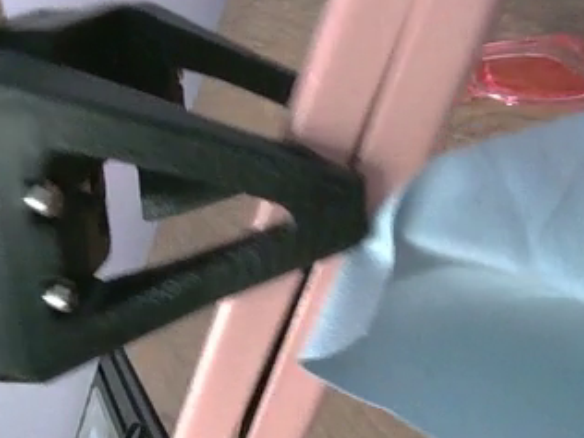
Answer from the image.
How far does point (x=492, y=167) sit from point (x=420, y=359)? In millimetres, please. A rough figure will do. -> 46
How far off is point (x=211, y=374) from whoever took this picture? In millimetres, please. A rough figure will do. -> 180
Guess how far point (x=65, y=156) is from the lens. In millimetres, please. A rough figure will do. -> 145
